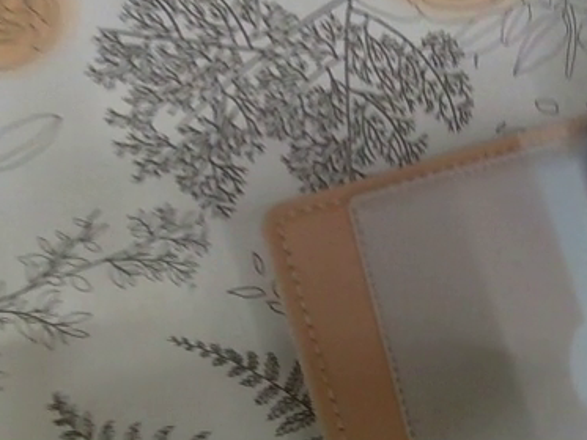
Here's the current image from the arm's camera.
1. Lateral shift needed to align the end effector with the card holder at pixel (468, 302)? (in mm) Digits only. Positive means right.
40
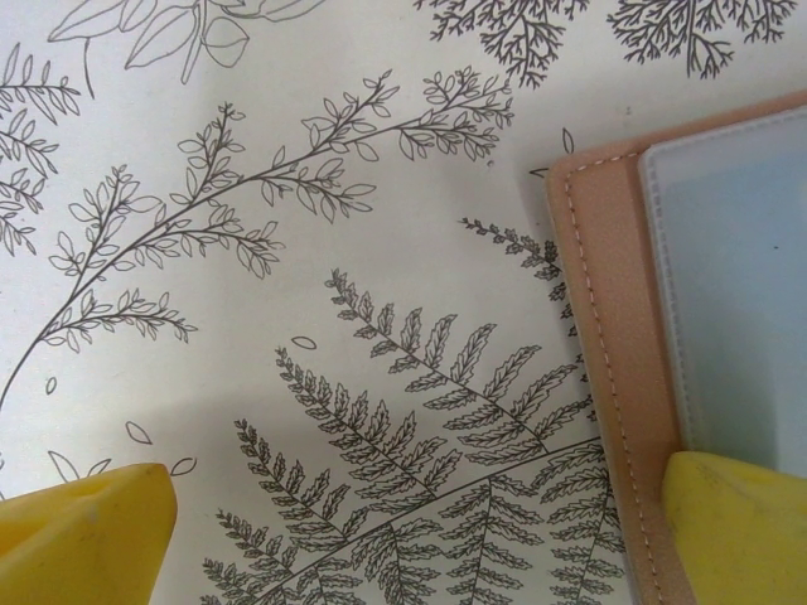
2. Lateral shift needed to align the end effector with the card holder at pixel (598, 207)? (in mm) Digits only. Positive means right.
34
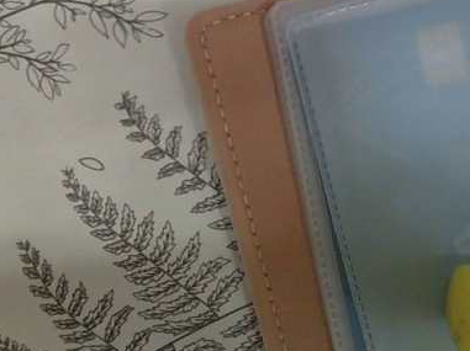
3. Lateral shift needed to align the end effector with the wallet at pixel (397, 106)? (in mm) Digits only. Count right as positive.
38
